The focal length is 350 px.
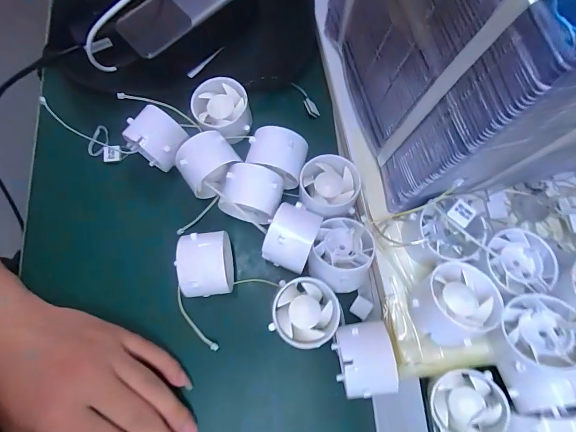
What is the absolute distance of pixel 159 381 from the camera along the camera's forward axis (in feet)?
0.888

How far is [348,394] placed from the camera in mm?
261

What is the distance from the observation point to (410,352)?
26.6 cm

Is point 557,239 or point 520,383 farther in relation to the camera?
point 557,239

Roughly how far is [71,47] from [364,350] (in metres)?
0.383

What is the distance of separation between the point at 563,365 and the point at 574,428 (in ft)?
0.217

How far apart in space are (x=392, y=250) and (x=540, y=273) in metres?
0.101

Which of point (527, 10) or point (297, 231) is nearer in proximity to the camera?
point (527, 10)

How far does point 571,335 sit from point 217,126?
11.61 inches

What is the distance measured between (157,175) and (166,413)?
210mm

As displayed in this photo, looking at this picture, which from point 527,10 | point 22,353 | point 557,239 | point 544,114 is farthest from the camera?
point 557,239

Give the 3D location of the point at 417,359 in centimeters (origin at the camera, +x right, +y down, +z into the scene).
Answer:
(9.5, 10.5, 26.3)

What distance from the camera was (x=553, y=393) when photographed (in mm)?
242

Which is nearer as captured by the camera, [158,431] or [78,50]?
[158,431]

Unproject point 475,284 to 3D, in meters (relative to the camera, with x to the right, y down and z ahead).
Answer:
(0.133, 0.049, 0.257)

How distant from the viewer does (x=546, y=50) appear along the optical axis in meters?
0.139

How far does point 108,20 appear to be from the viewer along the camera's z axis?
0.303m

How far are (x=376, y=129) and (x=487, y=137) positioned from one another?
4.41 inches

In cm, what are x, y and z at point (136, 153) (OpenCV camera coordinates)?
(-14.4, -5.9, 33.3)

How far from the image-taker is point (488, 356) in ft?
0.861

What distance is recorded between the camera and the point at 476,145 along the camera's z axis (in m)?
0.184

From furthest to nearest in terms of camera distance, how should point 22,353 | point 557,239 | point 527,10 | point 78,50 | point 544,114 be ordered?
point 78,50 → point 557,239 → point 22,353 → point 544,114 → point 527,10

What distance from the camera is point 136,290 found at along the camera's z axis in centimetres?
40.5
